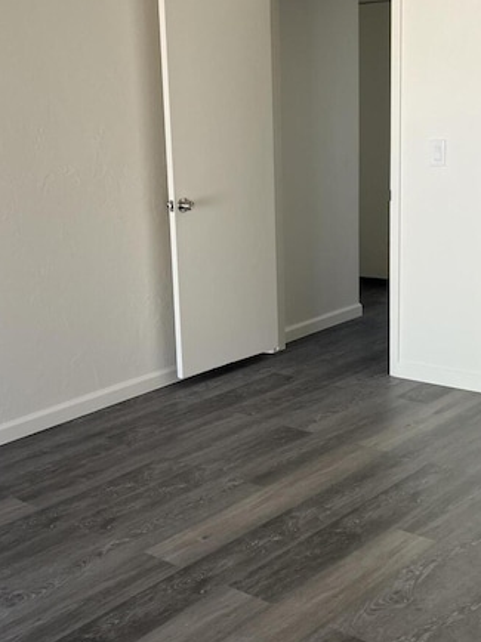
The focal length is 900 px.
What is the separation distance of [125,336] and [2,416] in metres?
0.76

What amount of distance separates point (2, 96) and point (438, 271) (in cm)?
217

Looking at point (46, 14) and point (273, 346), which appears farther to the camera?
point (273, 346)

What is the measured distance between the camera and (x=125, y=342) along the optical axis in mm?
4389

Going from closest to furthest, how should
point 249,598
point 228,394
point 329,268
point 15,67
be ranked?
1. point 249,598
2. point 15,67
3. point 228,394
4. point 329,268

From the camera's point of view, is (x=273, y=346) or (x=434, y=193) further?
(x=273, y=346)

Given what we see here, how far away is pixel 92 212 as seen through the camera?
4.12 metres

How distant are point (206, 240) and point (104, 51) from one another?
3.43ft

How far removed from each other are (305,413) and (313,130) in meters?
2.00

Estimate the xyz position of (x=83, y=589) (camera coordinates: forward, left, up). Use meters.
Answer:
(2.73, 0.47, -0.81)

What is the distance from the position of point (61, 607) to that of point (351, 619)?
32.9 inches

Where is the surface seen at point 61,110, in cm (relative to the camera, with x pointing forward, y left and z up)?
(392, 78, 92)

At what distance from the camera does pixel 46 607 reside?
264 centimetres

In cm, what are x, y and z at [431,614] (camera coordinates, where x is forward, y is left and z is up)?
(254, -53, -81)

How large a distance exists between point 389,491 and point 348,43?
3.23m

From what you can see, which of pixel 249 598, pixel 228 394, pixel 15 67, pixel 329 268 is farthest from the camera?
pixel 329 268

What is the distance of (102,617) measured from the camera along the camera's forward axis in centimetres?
258

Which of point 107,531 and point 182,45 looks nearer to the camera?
point 107,531

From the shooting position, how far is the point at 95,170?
13.5 ft

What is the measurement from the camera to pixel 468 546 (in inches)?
114

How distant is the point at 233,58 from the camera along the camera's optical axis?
177 inches

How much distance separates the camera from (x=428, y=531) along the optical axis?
3.00m

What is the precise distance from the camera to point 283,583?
107 inches
